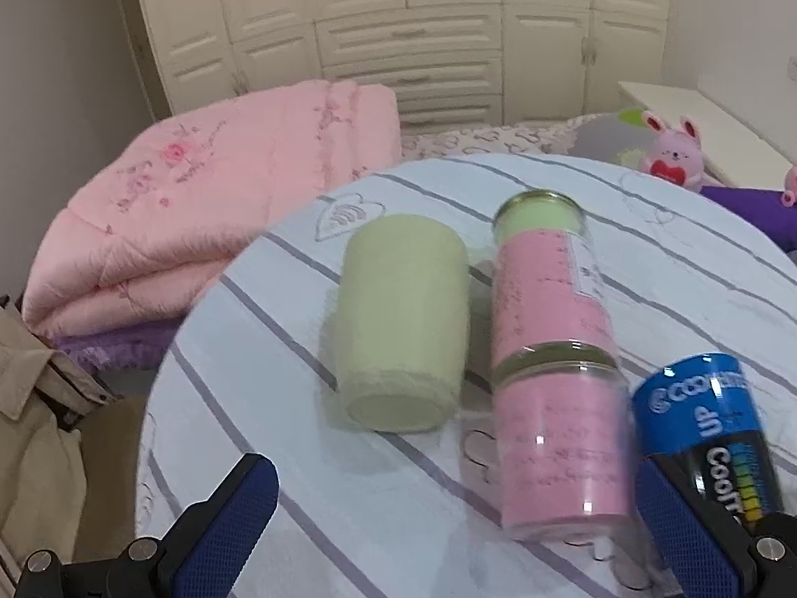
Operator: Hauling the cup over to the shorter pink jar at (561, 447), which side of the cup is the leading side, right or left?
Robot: right
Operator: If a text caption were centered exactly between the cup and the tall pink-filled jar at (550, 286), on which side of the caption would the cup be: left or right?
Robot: left
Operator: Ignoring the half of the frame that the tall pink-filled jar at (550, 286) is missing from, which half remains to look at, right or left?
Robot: right
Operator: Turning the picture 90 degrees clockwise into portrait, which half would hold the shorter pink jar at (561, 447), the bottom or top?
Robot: bottom
